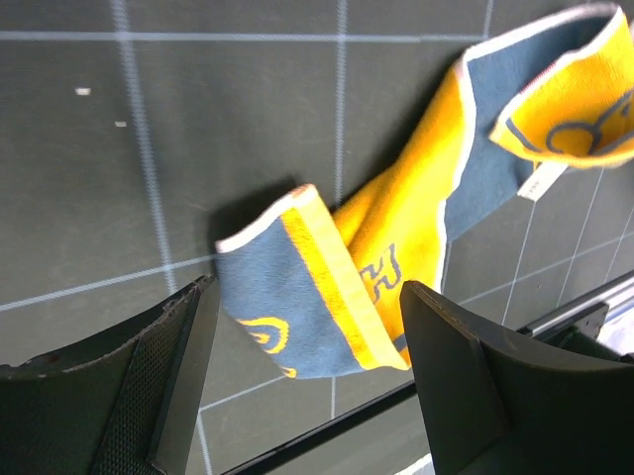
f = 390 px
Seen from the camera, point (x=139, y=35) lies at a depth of 15.8 cm.
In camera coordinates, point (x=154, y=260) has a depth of 19.8 cm.
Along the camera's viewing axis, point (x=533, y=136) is 27.3 cm out.
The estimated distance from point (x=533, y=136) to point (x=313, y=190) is 17.4 cm.
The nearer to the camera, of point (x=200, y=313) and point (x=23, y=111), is point (x=200, y=313).
